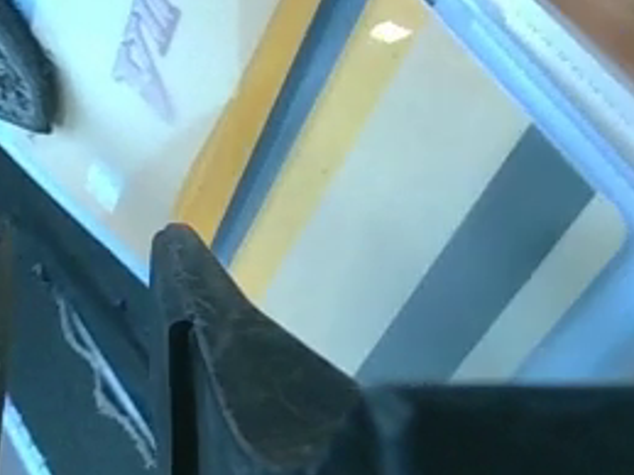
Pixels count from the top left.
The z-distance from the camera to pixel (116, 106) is 19.4 centimetres.
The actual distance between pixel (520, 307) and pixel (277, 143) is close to 4.6 centimetres.
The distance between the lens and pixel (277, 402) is 8.4 centimetres.
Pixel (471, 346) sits 16.8 centimetres from the camera.
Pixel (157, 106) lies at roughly 18.8 centimetres from the camera.
